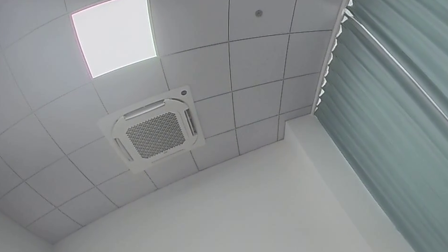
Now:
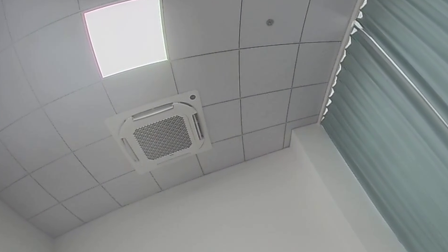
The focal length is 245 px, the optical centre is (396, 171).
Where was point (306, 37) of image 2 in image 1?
[296, 27]
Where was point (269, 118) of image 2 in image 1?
[262, 110]
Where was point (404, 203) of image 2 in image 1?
[400, 191]
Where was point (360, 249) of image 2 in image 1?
[358, 238]
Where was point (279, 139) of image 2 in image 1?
[272, 131]
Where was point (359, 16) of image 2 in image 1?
[349, 4]
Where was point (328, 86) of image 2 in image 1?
[321, 76]
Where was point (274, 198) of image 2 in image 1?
[271, 191]
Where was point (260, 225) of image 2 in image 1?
[257, 218]
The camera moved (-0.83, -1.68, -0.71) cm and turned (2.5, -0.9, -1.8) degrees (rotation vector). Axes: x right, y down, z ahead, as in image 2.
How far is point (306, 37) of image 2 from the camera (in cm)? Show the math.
Same point in image 1: (296, 27)
Lens distortion: too large to triangulate
Estimated depth ≈ 216.7 cm
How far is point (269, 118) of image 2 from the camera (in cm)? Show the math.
Same point in image 1: (262, 110)
Lens distortion: too large to triangulate
Estimated depth ≈ 277.8 cm
